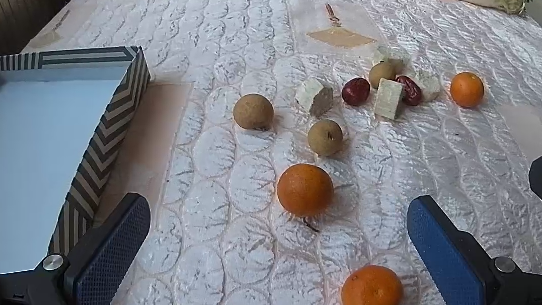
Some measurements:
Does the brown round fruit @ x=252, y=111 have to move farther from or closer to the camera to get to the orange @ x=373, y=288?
closer

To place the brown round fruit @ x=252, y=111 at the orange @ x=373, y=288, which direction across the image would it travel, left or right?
right

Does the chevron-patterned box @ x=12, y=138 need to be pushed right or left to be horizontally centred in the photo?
right

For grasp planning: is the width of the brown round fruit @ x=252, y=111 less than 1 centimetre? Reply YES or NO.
NO

